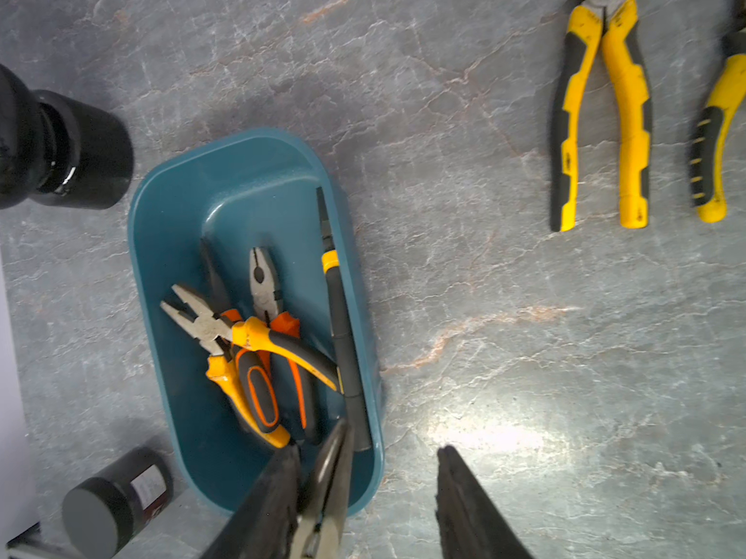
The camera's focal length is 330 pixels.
How far are the tips of the gripper jaws from the storage box seen at (243,171), in millimeters? No need to be exact. Leave out the unit.
=> 226
